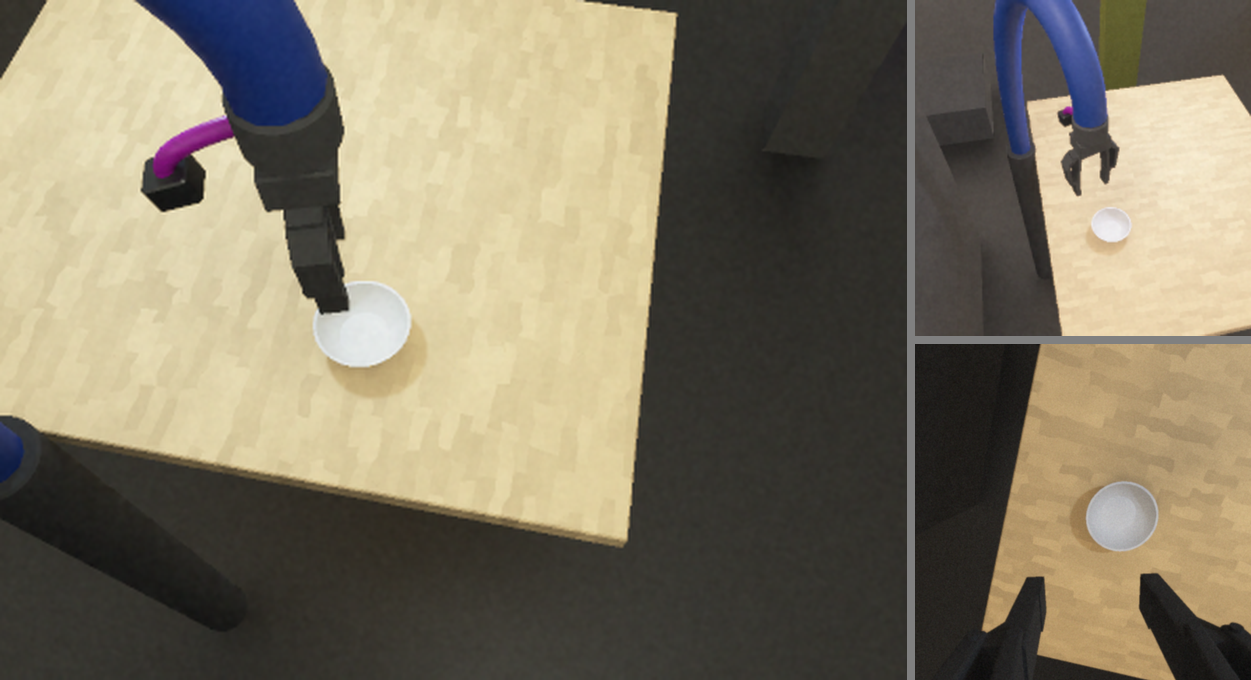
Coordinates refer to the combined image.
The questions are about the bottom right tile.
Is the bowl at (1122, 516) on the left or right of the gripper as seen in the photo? Right.
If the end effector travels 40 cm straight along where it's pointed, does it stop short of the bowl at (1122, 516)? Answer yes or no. No.
